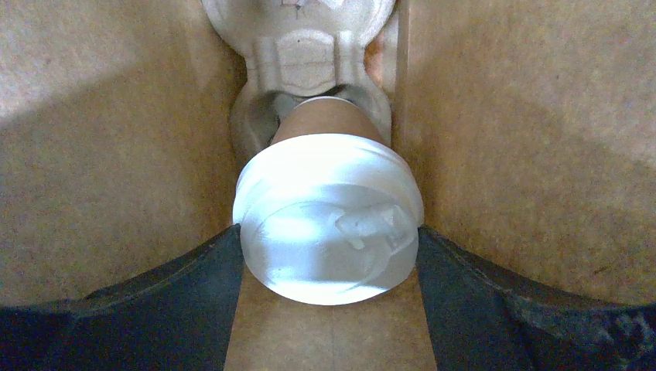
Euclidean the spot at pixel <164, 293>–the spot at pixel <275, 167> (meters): 0.054
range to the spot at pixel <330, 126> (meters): 0.145
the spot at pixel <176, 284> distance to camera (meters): 0.079
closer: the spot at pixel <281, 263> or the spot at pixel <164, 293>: spot at pixel <164, 293>
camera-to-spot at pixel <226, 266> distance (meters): 0.096
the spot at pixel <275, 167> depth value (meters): 0.115
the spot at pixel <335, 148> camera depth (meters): 0.114
